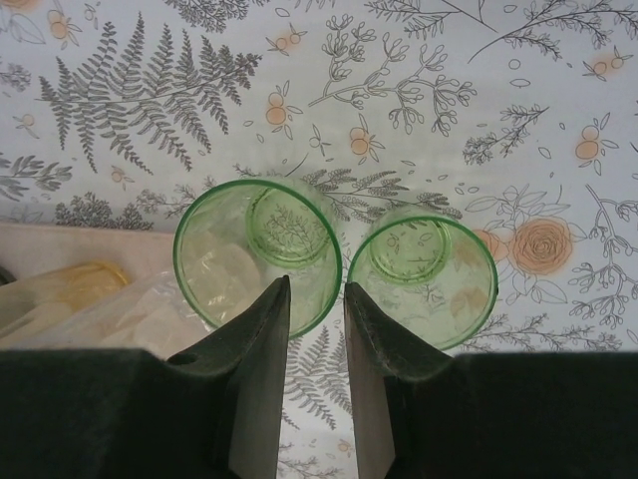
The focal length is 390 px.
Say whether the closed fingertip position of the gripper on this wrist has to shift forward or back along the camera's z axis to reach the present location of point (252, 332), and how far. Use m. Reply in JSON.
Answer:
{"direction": "back", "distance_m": 0.057}

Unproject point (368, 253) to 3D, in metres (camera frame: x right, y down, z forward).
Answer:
(0.033, 0.011, 0.270)

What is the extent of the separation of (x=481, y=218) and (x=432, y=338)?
0.308 feet

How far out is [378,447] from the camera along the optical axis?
7.1cm

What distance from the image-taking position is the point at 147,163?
27.5cm

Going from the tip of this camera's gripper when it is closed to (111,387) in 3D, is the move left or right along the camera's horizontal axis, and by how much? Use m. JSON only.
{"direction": "left", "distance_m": 0.016}

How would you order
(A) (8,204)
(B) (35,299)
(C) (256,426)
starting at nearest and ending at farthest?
(C) (256,426) < (B) (35,299) < (A) (8,204)

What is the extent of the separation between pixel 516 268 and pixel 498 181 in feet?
0.202

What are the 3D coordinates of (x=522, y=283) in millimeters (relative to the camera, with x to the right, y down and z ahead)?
(138, 31, 266)

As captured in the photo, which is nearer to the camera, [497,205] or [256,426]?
[256,426]

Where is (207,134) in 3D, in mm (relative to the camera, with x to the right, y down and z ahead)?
(-77, -70, 265)

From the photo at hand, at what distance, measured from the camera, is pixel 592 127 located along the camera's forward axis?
235 mm

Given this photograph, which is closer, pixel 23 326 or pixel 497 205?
pixel 23 326

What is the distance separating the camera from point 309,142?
0.258 meters

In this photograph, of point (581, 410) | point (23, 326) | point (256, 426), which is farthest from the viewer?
point (23, 326)

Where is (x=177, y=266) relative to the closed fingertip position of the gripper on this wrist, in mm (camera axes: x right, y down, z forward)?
(-69, -5, 44)

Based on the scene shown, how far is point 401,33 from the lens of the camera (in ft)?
0.768

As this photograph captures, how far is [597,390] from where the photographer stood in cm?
3.3

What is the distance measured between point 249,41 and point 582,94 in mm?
205

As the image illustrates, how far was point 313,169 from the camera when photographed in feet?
0.860

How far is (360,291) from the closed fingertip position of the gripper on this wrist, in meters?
0.026

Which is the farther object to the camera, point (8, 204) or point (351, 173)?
point (8, 204)

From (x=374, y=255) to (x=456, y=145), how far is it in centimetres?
8.9

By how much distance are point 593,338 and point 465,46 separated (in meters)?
0.215

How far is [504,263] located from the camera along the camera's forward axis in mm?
264

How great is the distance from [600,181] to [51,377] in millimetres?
292

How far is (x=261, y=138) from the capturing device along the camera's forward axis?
0.856ft
